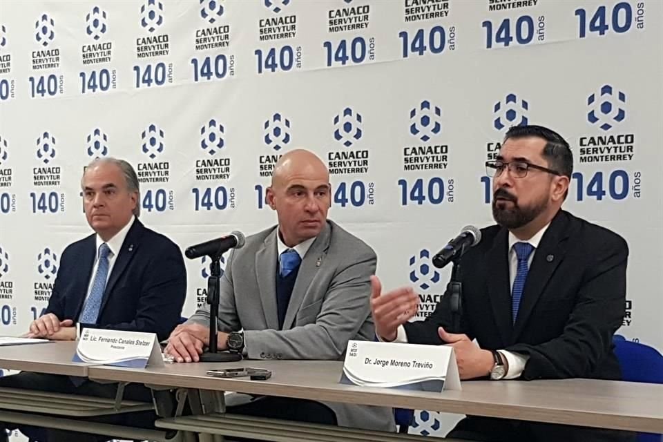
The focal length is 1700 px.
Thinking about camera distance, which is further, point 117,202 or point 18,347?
point 117,202

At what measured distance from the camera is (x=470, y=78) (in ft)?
22.4

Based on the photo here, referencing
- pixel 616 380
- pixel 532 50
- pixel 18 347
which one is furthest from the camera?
pixel 532 50

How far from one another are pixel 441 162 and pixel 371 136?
17.5 inches

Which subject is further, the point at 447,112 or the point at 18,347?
the point at 447,112

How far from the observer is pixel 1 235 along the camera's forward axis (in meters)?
9.37

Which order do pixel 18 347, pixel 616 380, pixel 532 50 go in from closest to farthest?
pixel 616 380, pixel 18 347, pixel 532 50

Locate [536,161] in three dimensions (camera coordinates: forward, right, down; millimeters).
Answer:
(4762, 577, -168)

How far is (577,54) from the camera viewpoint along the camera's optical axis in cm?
642

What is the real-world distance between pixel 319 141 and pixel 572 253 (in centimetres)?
306

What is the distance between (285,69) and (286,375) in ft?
11.7

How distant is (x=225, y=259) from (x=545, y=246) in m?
3.49

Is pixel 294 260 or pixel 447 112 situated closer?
pixel 294 260

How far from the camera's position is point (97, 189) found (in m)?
6.77

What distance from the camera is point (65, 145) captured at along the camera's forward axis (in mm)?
8943

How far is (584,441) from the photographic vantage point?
13.5 ft

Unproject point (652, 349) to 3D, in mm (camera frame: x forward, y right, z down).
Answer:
(4948, 937, 374)

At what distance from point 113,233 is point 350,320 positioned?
1.70 m

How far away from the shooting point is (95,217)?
6.67m

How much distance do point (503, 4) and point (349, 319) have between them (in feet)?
6.34

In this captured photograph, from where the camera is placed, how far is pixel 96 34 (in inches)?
346

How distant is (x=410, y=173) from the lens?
23.3ft

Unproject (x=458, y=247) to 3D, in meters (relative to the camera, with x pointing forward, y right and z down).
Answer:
(4.14, 0.31, 0.06)
